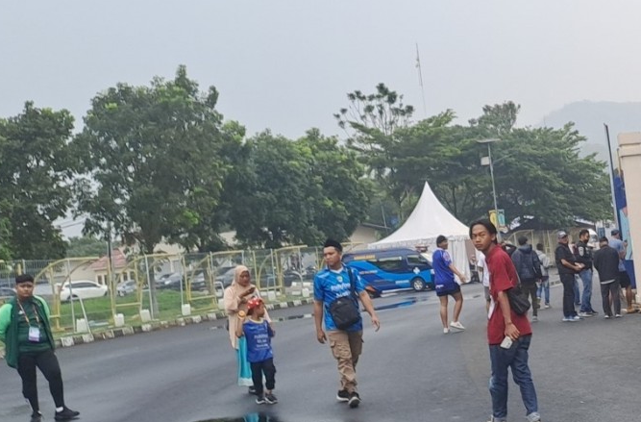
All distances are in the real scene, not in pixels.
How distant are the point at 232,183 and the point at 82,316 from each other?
14.8 m

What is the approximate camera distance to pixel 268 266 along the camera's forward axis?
32764 millimetres

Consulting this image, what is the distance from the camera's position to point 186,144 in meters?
30.3

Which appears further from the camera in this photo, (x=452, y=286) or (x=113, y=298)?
(x=113, y=298)

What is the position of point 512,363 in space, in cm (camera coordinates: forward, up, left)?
(648, -123, -154)

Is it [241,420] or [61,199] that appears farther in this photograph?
[61,199]

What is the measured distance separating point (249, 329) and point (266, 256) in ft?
78.1

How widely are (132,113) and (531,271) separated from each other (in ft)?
65.5

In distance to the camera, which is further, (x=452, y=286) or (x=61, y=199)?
(x=61, y=199)

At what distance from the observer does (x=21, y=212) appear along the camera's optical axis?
26997 mm

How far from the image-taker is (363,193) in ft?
145

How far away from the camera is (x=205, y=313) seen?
27.6 m

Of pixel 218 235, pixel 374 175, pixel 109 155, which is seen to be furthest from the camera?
pixel 374 175

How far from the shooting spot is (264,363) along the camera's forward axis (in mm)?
8954

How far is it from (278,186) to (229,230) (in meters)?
3.88

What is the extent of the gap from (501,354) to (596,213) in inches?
1885

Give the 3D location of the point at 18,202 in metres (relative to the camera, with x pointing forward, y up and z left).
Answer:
(26.72, 0.29, 10.02)

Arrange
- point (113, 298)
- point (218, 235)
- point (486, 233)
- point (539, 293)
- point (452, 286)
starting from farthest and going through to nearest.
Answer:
point (218, 235) → point (113, 298) → point (539, 293) → point (452, 286) → point (486, 233)

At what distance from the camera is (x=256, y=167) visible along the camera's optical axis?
126 ft

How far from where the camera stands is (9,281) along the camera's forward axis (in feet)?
67.7

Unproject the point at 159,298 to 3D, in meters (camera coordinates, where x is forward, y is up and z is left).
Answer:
(26.76, -2.91, 5.37)

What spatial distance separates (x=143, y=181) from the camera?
30.4m

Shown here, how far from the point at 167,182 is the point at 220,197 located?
20.5ft
